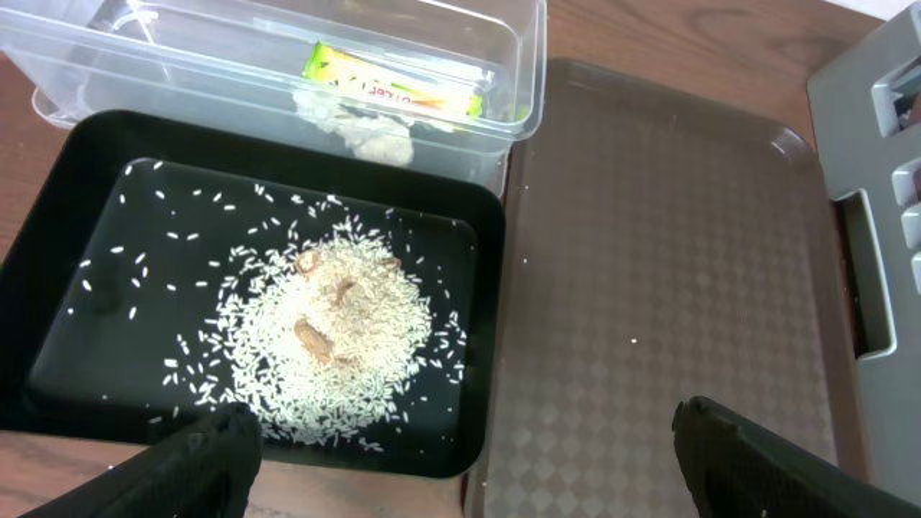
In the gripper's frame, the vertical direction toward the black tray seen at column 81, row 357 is down.
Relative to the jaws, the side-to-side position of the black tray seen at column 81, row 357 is 0.222 metres left.
